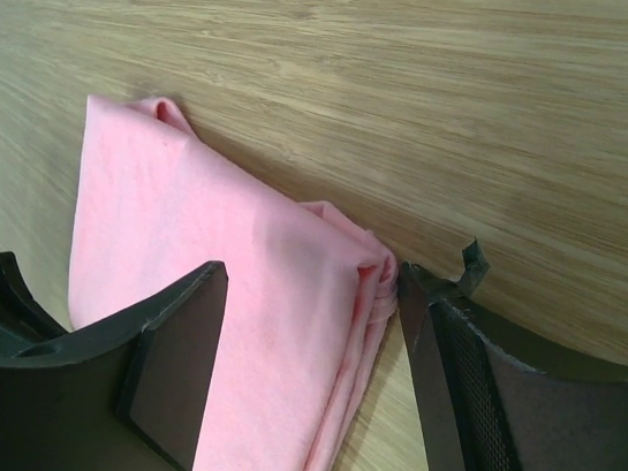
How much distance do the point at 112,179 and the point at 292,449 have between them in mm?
181

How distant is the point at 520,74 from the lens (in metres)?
0.12

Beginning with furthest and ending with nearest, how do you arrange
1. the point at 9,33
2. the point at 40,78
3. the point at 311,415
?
the point at 9,33
the point at 40,78
the point at 311,415

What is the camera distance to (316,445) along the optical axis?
0.16m

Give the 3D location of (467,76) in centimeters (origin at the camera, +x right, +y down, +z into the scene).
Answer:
(4.5, -4.6, 12.9)

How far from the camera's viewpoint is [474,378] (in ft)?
0.28

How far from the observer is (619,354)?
10.9cm

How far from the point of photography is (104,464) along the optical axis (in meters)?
0.07

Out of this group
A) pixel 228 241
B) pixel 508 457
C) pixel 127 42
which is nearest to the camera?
pixel 508 457

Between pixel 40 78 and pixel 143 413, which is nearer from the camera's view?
pixel 143 413

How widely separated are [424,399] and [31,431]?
95 millimetres

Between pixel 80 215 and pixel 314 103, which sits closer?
pixel 314 103

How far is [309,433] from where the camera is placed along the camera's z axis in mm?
162

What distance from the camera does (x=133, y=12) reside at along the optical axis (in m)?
0.27

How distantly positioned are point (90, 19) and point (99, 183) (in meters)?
0.13

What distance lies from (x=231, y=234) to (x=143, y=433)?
107 millimetres

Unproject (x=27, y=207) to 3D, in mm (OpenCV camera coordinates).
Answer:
(-290, -28, 455)

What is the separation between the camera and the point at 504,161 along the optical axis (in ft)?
0.41

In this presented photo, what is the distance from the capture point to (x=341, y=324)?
14.5 cm

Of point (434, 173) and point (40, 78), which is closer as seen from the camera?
point (434, 173)

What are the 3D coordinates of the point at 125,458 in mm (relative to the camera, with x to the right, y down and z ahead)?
(-32, 38, 79)

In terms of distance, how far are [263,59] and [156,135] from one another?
0.07 m

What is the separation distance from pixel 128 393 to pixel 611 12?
0.13 m
